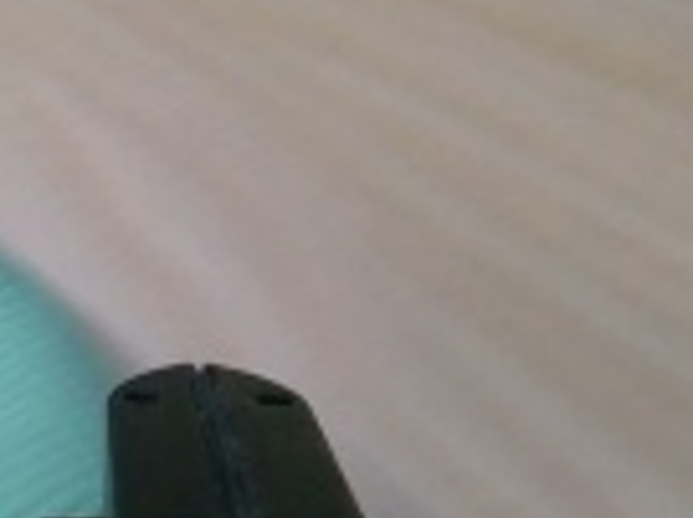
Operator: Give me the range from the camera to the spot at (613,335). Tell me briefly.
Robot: That's 0.162 meters.
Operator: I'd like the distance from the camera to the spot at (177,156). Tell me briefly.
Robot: 0.171 meters from the camera.
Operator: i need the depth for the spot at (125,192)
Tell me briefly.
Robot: I'd estimate 0.166 meters.
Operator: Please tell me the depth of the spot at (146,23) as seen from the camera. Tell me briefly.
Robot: Around 0.184 meters.
